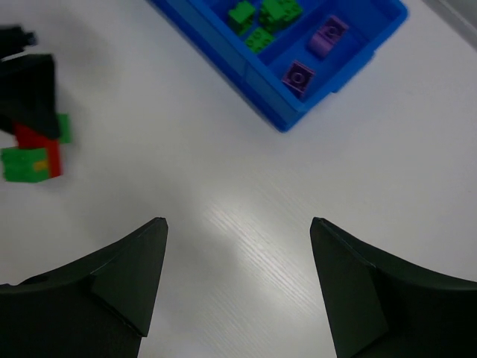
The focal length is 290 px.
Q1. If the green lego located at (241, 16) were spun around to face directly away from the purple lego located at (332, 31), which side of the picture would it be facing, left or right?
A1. left

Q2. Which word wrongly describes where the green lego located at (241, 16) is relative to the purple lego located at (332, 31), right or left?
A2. right

